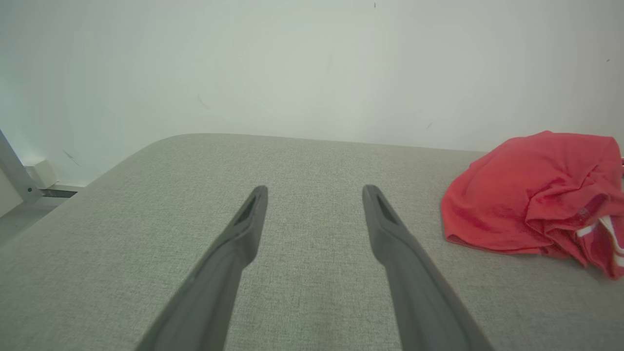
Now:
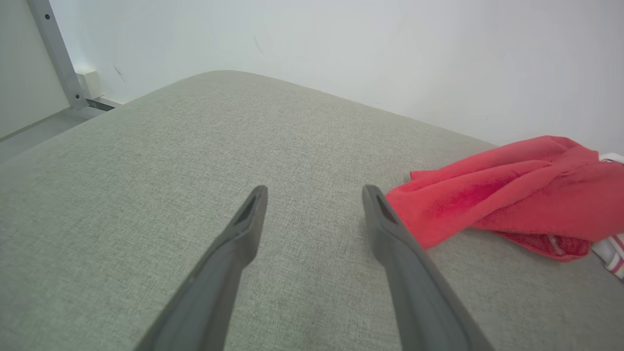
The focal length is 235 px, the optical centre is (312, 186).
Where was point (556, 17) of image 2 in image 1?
[458, 28]
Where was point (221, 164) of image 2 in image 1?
[169, 244]
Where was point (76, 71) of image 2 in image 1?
[24, 164]
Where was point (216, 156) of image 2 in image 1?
[164, 236]
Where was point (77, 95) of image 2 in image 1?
[29, 188]
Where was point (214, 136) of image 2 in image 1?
[161, 215]
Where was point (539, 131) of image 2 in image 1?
[475, 126]
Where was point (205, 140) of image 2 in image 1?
[152, 221]
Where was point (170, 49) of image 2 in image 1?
[117, 125]
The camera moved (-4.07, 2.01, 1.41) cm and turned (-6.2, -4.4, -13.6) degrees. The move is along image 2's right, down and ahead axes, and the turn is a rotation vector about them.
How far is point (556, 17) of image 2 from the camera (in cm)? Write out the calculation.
In image 1: (458, 28)
Lens distortion: too large to triangulate
Estimated depth ~ 40.9 cm
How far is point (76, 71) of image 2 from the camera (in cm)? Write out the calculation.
In image 1: (24, 164)
Lens distortion: too large to triangulate
Estimated depth ~ 67.9 cm
